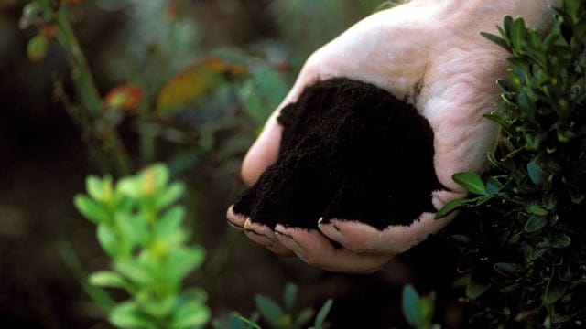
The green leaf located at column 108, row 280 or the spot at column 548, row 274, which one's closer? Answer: the green leaf located at column 108, row 280
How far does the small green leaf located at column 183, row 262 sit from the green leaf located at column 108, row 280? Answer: 4.8 cm
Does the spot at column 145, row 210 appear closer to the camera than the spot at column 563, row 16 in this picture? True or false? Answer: true
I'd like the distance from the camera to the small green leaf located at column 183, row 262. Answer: 45.6 cm
